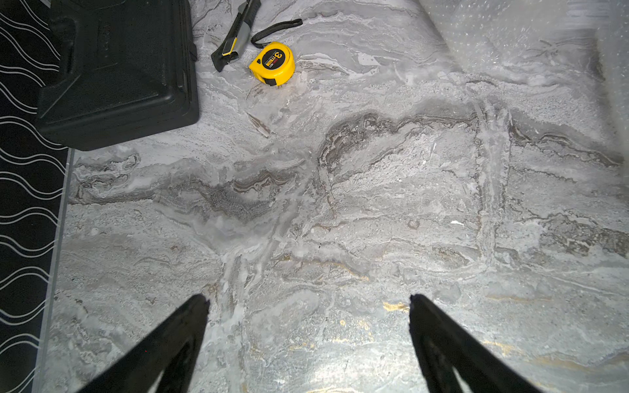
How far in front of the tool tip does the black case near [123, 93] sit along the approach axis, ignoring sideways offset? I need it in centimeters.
24.4
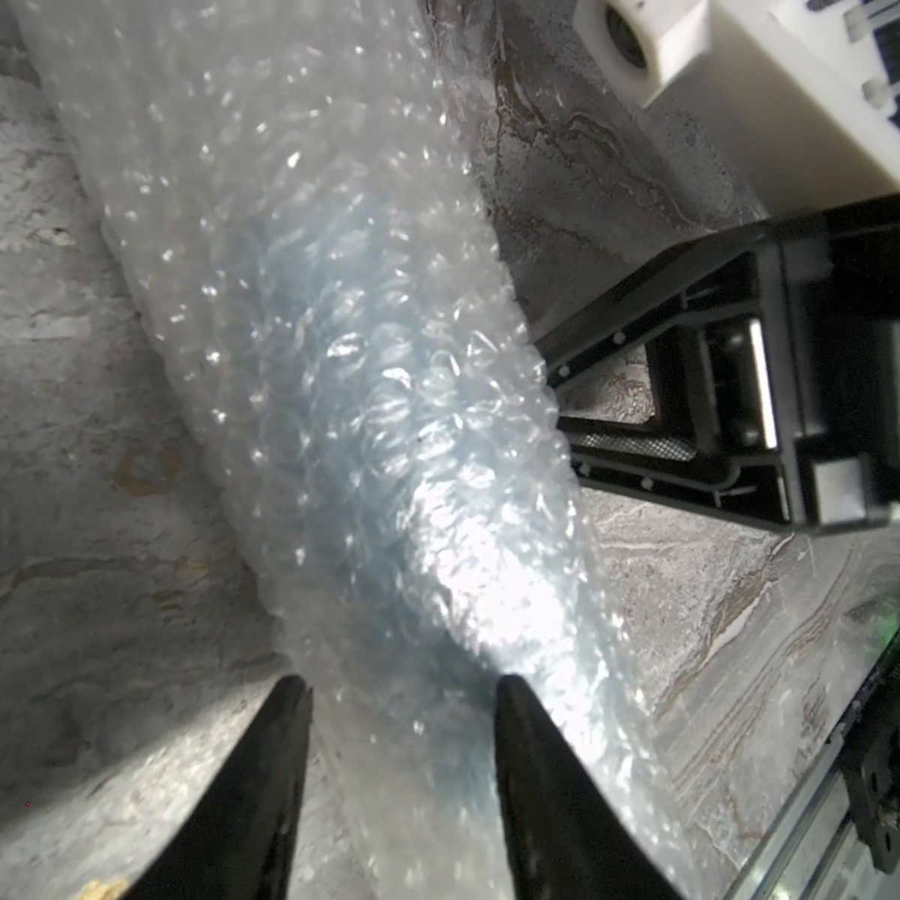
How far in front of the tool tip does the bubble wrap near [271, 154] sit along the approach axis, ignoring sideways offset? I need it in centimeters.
3.4
